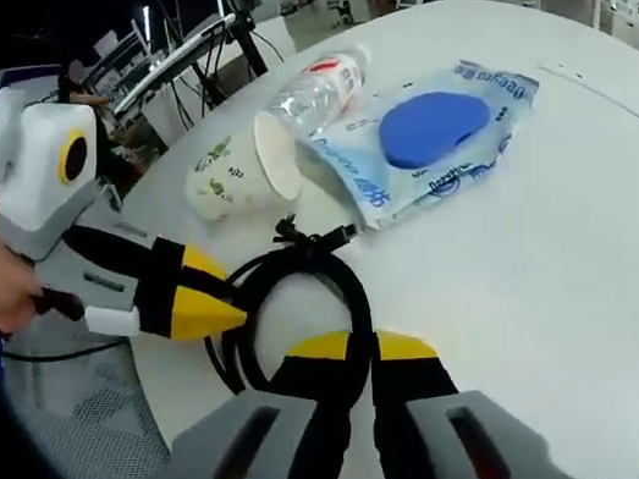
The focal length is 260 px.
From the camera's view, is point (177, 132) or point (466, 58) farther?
point (177, 132)

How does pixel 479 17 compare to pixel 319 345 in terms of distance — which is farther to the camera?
pixel 479 17

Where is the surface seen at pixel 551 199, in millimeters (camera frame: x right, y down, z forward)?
(150, -23, 116)

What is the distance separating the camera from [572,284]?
0.293ft

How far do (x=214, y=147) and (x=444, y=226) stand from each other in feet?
0.581

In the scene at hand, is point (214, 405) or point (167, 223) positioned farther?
point (167, 223)

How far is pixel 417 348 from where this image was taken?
8.7 cm

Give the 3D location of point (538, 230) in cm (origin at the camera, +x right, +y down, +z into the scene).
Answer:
(12.9, -0.2, 11.3)

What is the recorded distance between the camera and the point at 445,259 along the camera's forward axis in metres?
0.132

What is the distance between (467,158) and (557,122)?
0.117m

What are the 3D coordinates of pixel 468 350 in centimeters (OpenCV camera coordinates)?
(7.1, 5.7, 10.4)

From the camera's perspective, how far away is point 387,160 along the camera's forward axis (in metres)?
0.179

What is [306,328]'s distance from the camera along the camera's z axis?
144 millimetres

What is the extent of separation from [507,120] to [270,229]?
21.2 centimetres

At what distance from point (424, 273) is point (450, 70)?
22.9 centimetres

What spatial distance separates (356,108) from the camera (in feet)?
0.742

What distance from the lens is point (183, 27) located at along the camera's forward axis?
0.434 m

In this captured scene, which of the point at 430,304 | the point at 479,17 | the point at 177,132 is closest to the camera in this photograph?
the point at 430,304

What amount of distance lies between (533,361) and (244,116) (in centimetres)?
41.0

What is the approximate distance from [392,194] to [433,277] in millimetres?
58

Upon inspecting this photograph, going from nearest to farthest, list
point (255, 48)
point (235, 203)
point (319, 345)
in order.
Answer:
point (319, 345) < point (235, 203) < point (255, 48)

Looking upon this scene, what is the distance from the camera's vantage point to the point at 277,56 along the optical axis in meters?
1.525

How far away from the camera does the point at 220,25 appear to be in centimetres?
29.5
